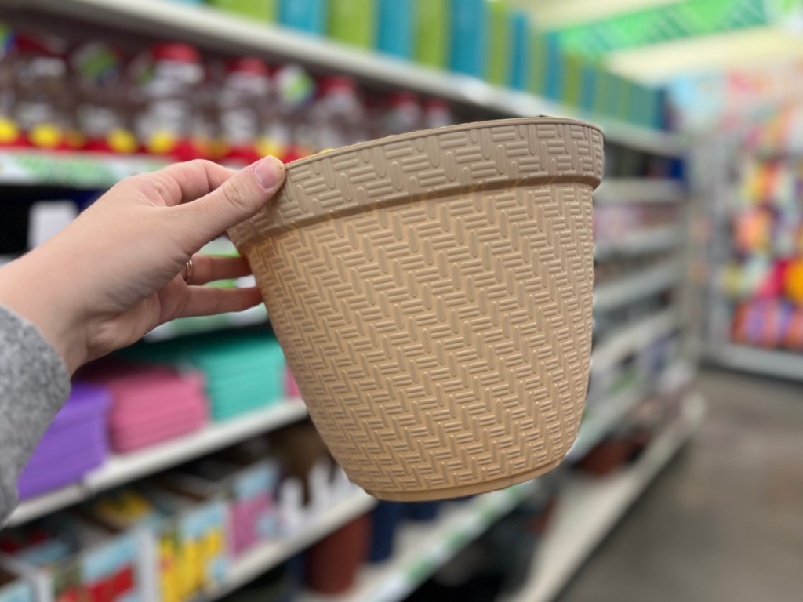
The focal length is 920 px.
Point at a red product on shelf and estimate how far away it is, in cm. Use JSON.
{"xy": [168, 100], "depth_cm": 155.0}
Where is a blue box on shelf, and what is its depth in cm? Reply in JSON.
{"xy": [520, 51], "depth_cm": 233.9}
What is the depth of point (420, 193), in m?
0.889
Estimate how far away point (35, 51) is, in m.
1.434
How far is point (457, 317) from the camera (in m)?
0.907
